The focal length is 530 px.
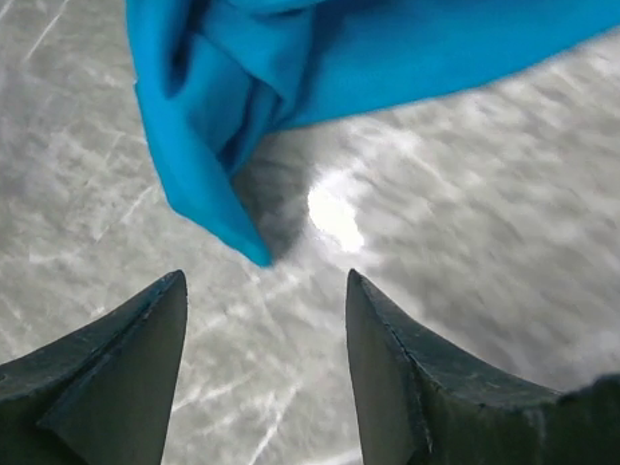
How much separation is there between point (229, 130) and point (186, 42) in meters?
0.04

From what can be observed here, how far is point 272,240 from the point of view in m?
0.23

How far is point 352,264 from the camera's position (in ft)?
0.72

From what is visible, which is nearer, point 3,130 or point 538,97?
point 538,97

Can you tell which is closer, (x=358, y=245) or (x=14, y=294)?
(x=358, y=245)

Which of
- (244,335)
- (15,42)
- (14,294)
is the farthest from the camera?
(14,294)

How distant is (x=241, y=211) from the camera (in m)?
0.20

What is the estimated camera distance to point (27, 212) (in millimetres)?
288

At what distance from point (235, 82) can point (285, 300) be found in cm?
9.7

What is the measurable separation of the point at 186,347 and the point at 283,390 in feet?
0.18

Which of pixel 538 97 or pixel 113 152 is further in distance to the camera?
pixel 113 152

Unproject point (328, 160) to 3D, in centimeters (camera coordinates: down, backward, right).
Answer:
(-3.0, -21.8, 0.8)

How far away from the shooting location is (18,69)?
27.6cm

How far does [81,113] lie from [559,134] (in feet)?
0.72

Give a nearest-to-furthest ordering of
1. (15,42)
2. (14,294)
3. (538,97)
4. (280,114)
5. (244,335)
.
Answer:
1. (538,97)
2. (280,114)
3. (244,335)
4. (15,42)
5. (14,294)

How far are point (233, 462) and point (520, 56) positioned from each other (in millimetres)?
219

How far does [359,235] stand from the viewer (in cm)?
21.8

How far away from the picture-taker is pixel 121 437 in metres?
0.09

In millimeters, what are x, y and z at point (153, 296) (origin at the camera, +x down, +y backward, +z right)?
(15, -120, -36)

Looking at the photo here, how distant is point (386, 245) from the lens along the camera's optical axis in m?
0.21

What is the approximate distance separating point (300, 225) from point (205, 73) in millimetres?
75

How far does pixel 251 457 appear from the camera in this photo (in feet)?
0.83

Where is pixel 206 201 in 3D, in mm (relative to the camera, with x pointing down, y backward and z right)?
(-11, -190, -38)
